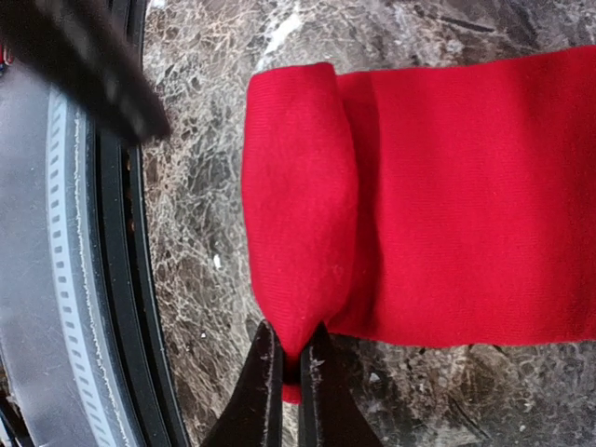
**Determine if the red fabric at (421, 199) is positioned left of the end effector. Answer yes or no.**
no

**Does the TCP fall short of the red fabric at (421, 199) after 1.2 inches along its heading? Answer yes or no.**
no

